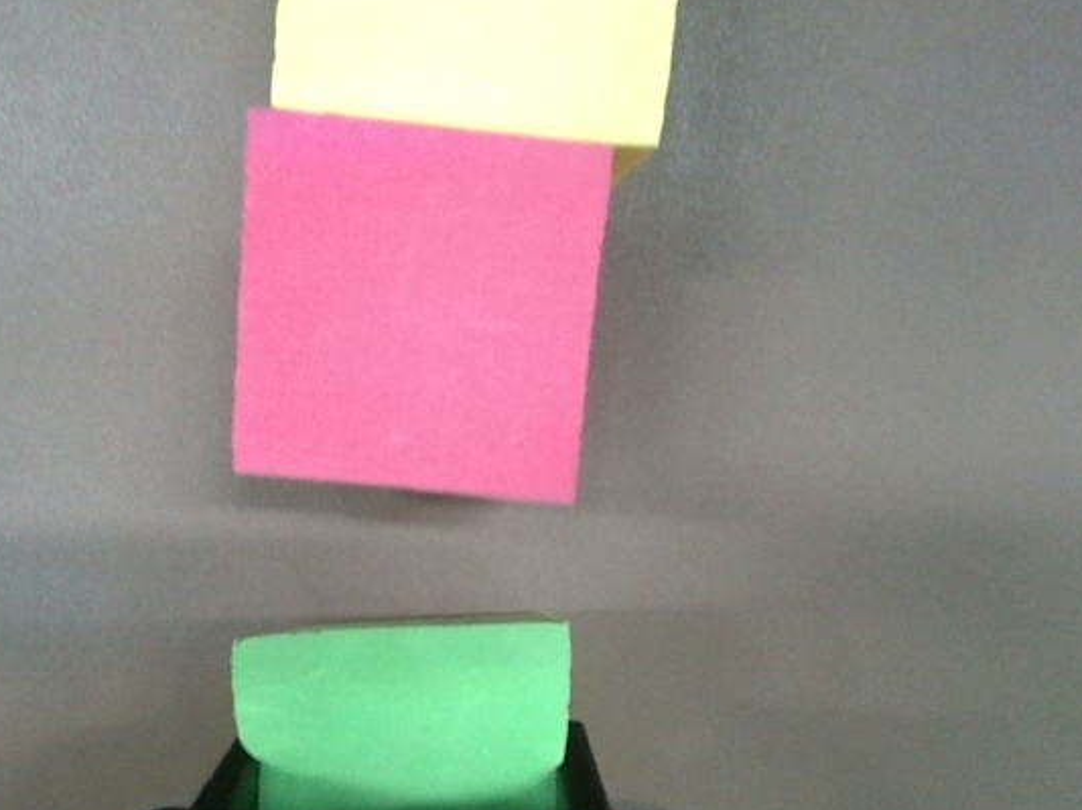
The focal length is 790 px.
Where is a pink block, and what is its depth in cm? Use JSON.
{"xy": [421, 262], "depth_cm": 12.2}
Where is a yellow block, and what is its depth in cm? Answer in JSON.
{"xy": [524, 61], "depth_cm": 11.8}
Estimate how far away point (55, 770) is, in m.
0.199
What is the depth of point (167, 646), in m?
0.195
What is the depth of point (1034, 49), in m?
0.172
